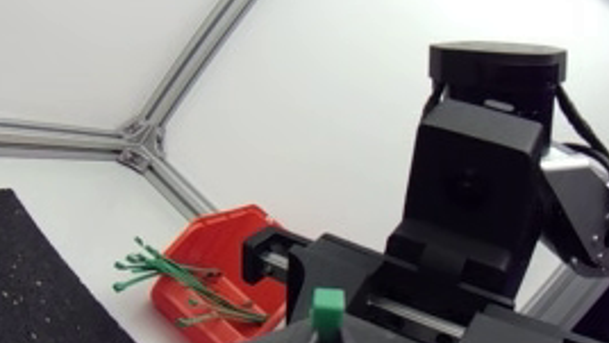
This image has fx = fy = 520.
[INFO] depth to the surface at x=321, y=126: 0.85 metres
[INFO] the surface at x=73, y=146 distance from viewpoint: 0.76 metres
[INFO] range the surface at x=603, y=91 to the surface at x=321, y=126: 0.47 metres
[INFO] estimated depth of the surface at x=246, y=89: 0.89 metres
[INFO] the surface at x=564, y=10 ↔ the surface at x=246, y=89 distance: 0.56 metres
